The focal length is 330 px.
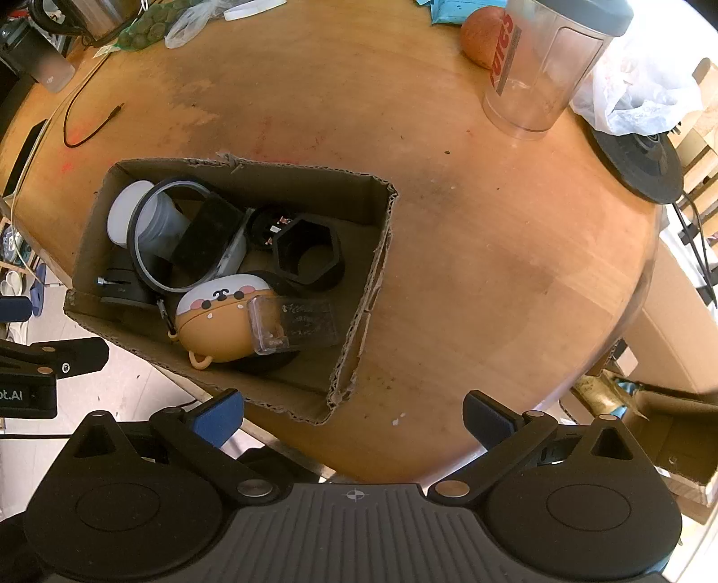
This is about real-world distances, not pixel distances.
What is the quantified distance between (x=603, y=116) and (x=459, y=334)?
0.808 feet

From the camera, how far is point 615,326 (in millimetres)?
232

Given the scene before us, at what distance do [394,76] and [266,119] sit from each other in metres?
0.14

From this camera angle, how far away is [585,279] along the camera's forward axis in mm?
237

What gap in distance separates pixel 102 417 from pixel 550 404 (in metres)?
0.28

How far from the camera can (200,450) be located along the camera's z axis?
67 mm

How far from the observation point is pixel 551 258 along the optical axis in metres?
0.24

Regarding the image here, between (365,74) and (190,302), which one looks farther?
(365,74)

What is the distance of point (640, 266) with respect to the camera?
234 mm

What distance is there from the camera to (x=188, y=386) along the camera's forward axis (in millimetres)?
258

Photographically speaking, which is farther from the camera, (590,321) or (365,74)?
(365,74)

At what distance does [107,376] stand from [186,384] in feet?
3.80

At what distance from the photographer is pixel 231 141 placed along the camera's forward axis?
0.28 m

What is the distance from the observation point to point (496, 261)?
246 mm

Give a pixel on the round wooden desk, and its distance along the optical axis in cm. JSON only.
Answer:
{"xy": [472, 251], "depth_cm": 24.9}

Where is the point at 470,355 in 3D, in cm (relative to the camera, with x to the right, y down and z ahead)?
(8.5, 3.2, 23.8)

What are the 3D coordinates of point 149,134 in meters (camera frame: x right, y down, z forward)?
(-0.240, -0.208, 0.299)

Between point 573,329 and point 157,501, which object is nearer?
point 157,501
